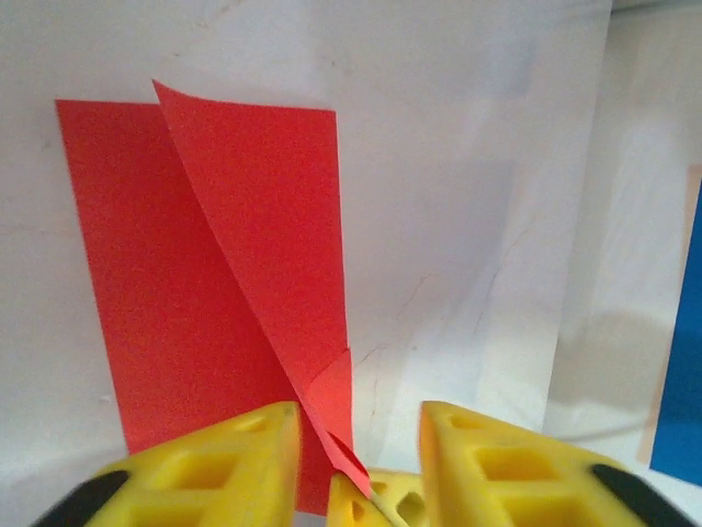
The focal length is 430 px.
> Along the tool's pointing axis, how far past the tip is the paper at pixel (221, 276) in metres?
0.050 metres.
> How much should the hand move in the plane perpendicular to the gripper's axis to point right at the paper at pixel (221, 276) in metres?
Left by 0.043 metres and up by 0.010 metres.
